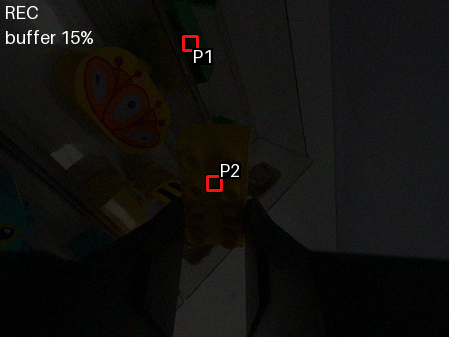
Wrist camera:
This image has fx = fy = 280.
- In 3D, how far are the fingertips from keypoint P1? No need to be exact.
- 9 centimetres.
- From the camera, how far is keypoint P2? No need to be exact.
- 12 centimetres.
